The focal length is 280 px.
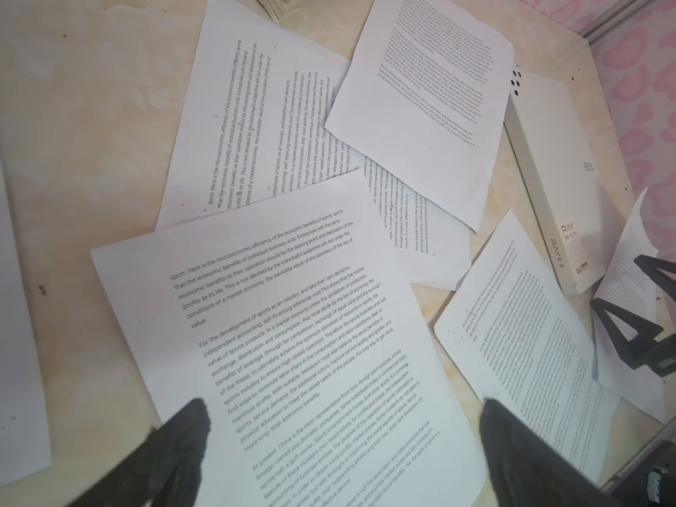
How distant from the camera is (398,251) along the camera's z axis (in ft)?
0.893

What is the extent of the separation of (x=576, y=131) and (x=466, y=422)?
1.646 feet

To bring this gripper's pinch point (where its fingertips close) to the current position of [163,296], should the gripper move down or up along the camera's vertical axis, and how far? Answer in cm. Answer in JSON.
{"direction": "up", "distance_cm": 2.5}

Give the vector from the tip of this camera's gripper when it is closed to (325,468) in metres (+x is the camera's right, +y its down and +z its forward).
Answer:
(-0.010, 0.095, 0.112)

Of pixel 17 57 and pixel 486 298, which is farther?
pixel 486 298

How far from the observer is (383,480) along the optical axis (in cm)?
22.3

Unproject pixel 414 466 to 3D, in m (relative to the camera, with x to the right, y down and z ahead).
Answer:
(0.064, 0.166, 0.237)

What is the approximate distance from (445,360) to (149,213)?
0.271 m

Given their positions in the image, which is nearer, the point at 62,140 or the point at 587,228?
the point at 62,140

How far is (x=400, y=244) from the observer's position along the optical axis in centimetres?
27.5

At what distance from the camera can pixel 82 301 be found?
166mm

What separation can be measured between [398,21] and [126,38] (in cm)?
28.6

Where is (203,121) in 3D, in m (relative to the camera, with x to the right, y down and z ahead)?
(-0.102, -0.093, 0.217)

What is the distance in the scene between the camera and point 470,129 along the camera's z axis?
361mm

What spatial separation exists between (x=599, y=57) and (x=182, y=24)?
86.9cm

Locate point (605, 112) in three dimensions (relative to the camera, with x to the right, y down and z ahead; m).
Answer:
(0.557, -0.274, 0.582)

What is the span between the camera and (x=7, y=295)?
0.153 meters

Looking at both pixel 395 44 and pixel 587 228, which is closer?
pixel 395 44

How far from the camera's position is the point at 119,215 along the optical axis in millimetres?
182

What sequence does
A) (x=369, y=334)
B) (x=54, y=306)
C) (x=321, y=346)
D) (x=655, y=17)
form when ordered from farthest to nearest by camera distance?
1. (x=655, y=17)
2. (x=369, y=334)
3. (x=321, y=346)
4. (x=54, y=306)

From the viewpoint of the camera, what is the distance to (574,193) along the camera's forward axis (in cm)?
43.3

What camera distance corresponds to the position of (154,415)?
0.558 feet

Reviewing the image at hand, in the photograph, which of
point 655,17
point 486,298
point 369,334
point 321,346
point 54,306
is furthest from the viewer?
point 655,17

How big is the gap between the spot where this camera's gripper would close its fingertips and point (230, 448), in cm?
13.1

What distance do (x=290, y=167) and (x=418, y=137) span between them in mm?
158

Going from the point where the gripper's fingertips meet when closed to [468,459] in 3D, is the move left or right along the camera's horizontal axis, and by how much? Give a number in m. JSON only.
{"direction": "right", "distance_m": 0.120}

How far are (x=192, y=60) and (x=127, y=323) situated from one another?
0.615 ft
